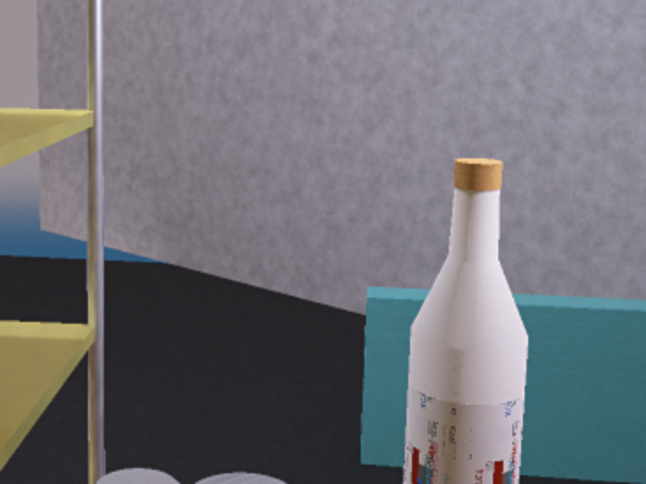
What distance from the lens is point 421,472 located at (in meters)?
0.70

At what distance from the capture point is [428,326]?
0.68 meters

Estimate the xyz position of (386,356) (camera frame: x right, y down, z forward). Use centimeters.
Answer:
(17.1, 31.2, 287.8)

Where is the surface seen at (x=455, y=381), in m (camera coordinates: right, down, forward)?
(0.083, 0.088, 0.673)

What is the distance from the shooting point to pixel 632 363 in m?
2.85

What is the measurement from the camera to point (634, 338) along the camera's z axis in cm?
283.8

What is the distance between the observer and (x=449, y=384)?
0.68 meters

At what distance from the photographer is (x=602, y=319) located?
2.83m

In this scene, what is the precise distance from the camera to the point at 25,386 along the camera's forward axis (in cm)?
62.0

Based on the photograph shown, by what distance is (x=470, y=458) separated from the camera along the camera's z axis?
2.236ft

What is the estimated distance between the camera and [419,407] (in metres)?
0.69

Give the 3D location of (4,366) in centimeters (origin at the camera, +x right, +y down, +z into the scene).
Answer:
(-20.3, 8.0, 65.1)
